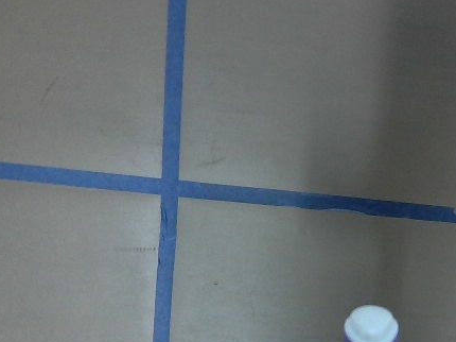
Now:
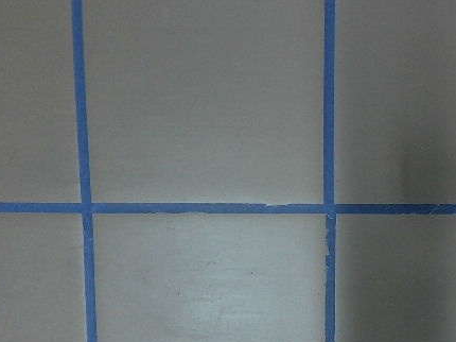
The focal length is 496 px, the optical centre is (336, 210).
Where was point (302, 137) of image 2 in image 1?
out of view
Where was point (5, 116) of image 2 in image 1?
[42, 17]
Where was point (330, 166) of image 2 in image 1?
out of view
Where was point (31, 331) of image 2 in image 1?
out of view
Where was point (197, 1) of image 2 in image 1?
out of view
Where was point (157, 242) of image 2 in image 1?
[278, 251]
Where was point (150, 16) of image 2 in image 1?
out of view
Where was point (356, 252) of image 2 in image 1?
out of view
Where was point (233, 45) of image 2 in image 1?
out of view
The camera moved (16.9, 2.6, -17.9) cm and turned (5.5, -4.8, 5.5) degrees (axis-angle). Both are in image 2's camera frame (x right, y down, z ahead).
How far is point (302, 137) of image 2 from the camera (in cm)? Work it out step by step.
Same point in image 1: out of view, so can't triangulate
Depth by eye ≈ 47.1 cm
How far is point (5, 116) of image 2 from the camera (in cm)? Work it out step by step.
Same point in image 1: (42, 17)
Lens distortion: small
Corrected for the turn = (42, 17) rotated by (-5.5, 4.8, -5.5) degrees = (89, 102)
Parallax in x = 89 - 5 = 84 px
Pixels from centre = 89 - 336 = -247 px
Depth = (focal length * move right - pixels from centre * move ahead) / parallax = (496 * 16.9 - (-247) * (-17.9)) / 84 = (8382.4 - 4421.3) / 84 = 3961.1 / 84 = 47.2 cm
